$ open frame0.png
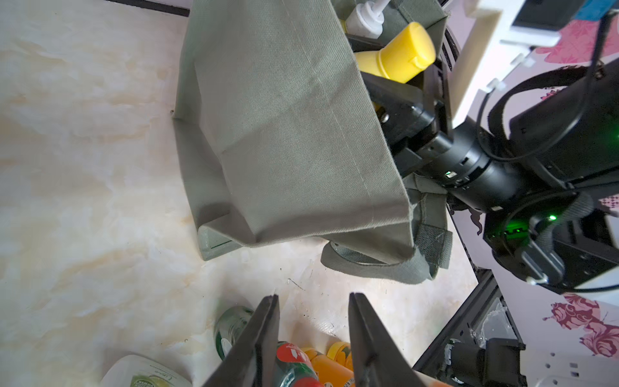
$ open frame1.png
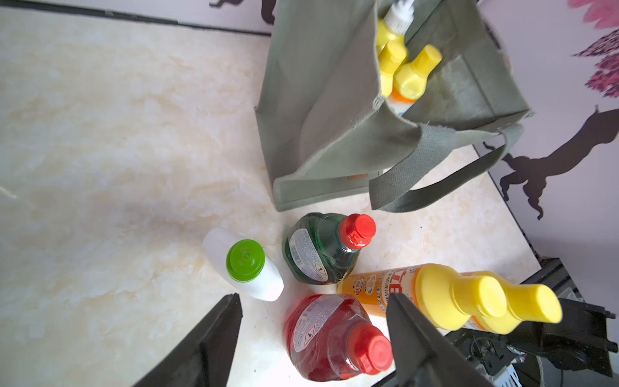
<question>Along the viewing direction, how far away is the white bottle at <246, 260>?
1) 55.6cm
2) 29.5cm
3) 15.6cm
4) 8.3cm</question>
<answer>3</answer>
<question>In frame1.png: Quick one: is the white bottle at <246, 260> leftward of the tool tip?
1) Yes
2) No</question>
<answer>1</answer>
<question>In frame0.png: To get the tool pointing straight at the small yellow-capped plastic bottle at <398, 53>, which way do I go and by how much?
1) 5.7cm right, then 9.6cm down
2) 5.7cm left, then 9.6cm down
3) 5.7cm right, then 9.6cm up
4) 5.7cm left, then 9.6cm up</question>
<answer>3</answer>
